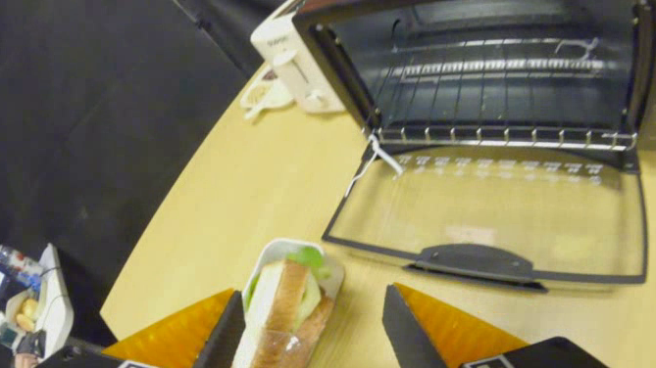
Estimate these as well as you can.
Question: From this vantage point, how far off is the white appliance @ <295, 62>? (in cm)
Answer: 36

Question: Say the depth of the surface at <506, 348>. (in cm)
Answer: 8

Question: How far is the surface at <156, 173> from where the picture was taken? (in cm)
Answer: 82

